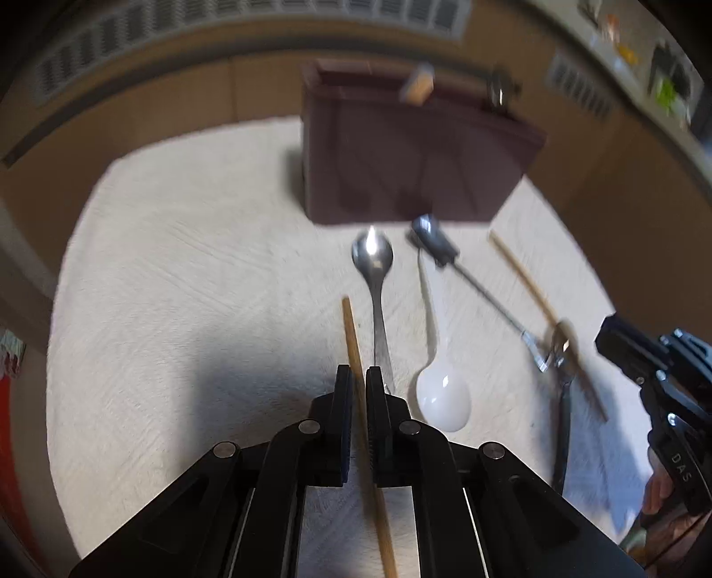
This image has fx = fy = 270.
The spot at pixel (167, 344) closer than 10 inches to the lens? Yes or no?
yes
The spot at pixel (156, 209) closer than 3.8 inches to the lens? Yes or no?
no
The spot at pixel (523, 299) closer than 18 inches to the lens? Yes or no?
yes
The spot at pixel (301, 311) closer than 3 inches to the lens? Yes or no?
no
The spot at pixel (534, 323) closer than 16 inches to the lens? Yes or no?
yes
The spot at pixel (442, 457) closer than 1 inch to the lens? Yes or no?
no
